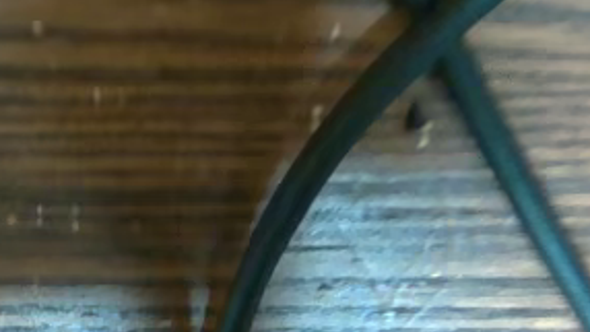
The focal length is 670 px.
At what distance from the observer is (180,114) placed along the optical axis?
75 millimetres

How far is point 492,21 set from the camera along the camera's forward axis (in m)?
0.075

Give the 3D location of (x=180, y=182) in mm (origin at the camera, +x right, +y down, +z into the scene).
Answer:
(-14, 2, 79)

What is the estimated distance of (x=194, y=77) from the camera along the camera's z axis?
7.4 cm

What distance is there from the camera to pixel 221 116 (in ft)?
0.249

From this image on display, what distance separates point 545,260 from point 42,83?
0.066 metres

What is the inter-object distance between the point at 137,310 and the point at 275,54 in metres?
0.038

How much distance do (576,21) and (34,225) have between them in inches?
2.60

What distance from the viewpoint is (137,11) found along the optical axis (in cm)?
7.0

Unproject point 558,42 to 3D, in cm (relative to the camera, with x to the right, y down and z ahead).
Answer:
(2.8, -1.3, 7.7)

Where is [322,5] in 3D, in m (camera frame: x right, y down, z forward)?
(0.003, -0.017, 0.072)

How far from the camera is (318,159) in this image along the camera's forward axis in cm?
7.9

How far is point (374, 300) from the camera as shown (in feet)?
0.293

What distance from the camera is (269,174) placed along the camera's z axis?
3.14 inches

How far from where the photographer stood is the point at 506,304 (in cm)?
9.2

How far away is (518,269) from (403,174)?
0.071 feet

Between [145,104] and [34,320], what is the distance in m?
0.034
